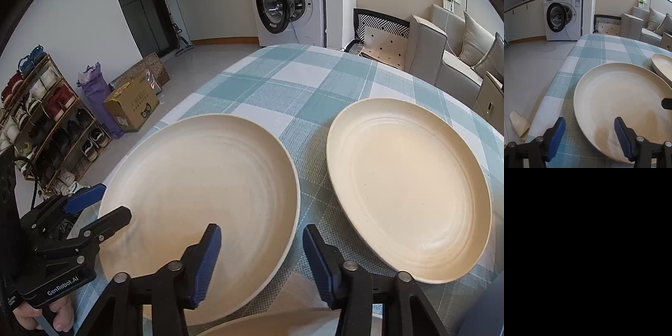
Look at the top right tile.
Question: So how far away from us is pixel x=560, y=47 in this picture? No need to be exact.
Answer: About 140 cm

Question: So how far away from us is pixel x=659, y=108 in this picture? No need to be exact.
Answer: About 16 cm

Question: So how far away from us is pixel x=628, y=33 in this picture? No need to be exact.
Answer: About 115 cm

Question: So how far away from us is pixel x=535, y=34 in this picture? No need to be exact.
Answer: About 162 cm

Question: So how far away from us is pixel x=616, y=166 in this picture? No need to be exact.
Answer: About 9 cm

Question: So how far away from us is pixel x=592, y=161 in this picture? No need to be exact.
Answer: About 10 cm

